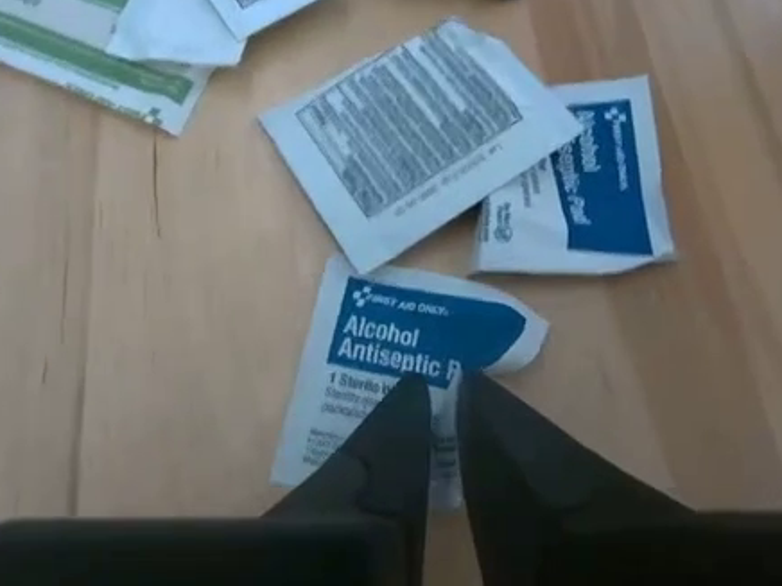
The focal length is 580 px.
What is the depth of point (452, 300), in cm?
12.3
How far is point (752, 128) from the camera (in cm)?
13.6
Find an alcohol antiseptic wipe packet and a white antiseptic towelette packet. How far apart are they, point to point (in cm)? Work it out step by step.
Alcohol antiseptic wipe packet: pixel (171, 27), depth ≈ 14.6 cm
White antiseptic towelette packet: pixel (573, 221), depth ≈ 12.8 cm
Difference across the image ≈ 10.9 cm
Depth difference = 14.6 - 12.8 = 1.8 cm
Straight-line distance = sqrt(difference across the image^2 + depth difference^2) = sqrt(10.9^2 + 1.8^2) = 11.0 cm
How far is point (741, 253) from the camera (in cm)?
12.6
